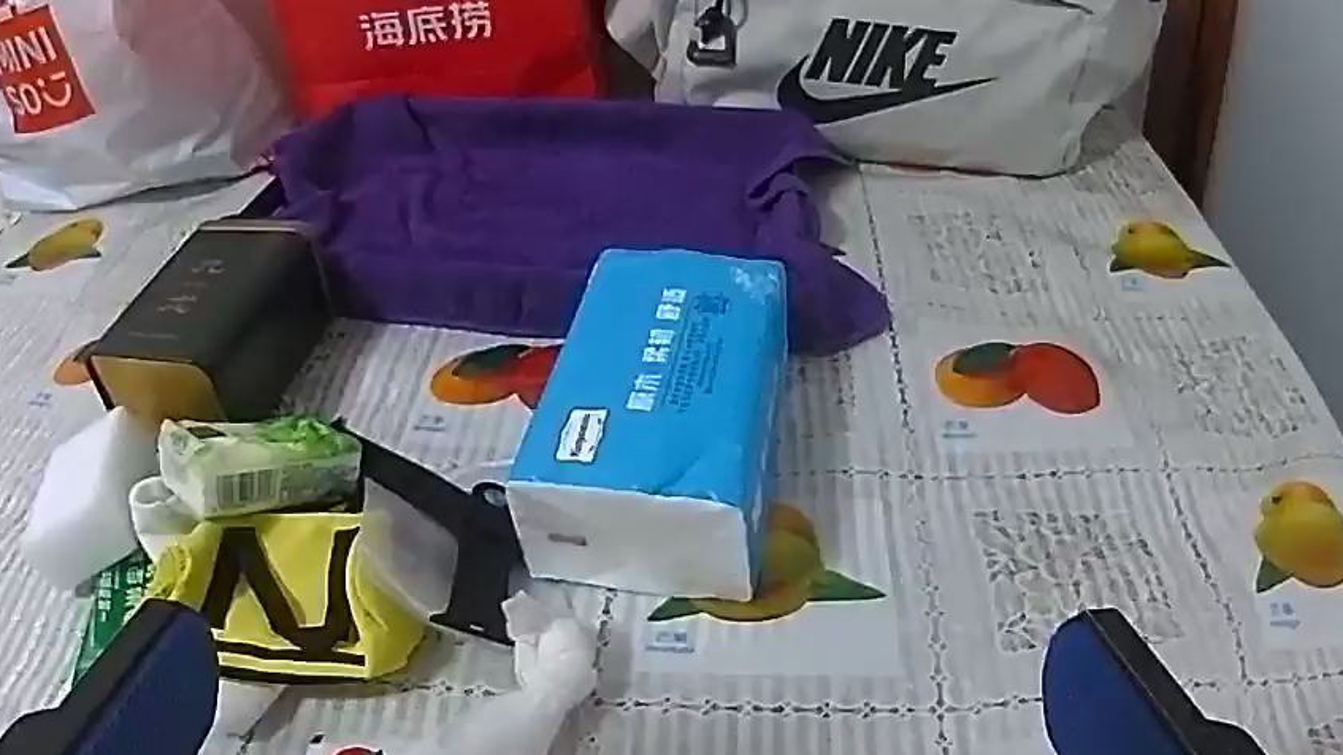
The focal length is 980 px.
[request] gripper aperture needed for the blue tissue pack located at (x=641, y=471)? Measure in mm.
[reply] around 90 millimetres
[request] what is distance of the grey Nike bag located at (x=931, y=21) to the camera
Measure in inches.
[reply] around 22.7 inches
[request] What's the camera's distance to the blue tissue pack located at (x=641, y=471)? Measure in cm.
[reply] around 34.4 centimetres
